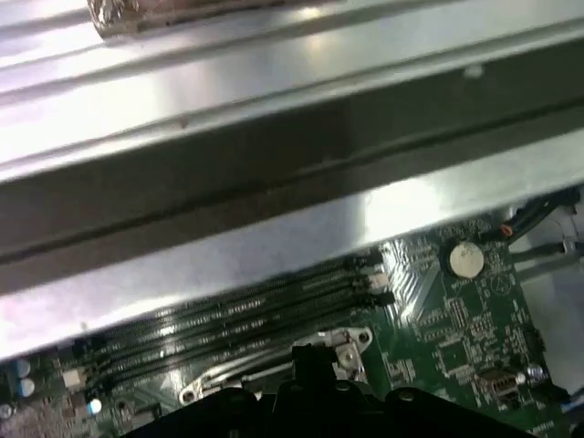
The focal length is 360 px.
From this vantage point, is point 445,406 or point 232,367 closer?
point 445,406

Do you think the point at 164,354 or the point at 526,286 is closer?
the point at 164,354

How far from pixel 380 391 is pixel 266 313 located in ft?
0.24

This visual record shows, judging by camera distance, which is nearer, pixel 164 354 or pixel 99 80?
pixel 164 354

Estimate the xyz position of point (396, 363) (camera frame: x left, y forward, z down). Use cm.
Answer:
(-5.7, 19.4, 7.6)

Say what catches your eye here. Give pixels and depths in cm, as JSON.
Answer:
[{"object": "case wall", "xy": [274, 228], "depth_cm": 4.3}]

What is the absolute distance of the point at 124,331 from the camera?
0.584ft

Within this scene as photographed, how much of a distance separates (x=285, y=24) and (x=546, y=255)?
217mm

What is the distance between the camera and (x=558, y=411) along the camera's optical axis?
201 mm

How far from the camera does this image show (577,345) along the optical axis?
0.725 ft

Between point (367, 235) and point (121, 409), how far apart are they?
0.616ft

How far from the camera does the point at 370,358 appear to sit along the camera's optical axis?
193mm

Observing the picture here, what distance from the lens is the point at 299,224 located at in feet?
0.14

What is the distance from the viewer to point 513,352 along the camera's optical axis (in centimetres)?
20.2

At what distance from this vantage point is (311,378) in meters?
0.12

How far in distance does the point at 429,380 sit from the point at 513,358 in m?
0.05

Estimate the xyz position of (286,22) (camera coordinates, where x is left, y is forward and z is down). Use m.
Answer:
(0.003, 0.220, -0.123)

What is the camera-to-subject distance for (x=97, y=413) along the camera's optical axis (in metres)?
0.18
